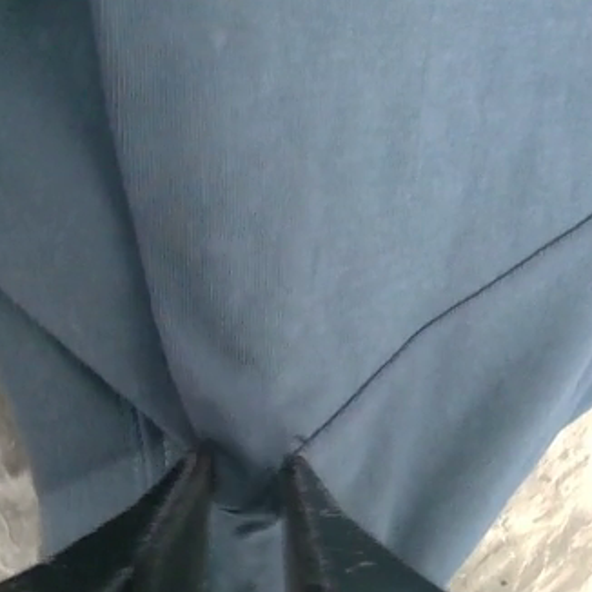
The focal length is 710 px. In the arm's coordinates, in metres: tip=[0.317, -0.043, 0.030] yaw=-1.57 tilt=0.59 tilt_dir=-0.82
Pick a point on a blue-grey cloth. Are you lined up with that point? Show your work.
Blue-grey cloth: at (362, 207)
Going straight down, the gripper lands at: (229, 447)
Error right in the picture ~ 0.033 m
Error up in the picture ~ 0.048 m
Picture right, in the arm's axes = (cos(yaw), sin(yaw)) = (cos(-1.57), sin(-1.57)) = (0.001, -1.000)
Picture up, in the arm's axes = (-sin(yaw), cos(yaw)) = (1.000, 0.001)
Move = error right * picture right + error up * picture up = 0.033 * (0.001, -1.000) + 0.048 * (1.000, 0.001) = (0.048, -0.033) m
Goal = tip + move = (0.317, -0.043) + (0.048, -0.033) = (0.365, -0.076) m
Length of the move = sqrt(0.048**2 + (-0.033)**2) = 0.058 m
Lined up (within 0.02 m)? 0.058 >= 0.02, so no
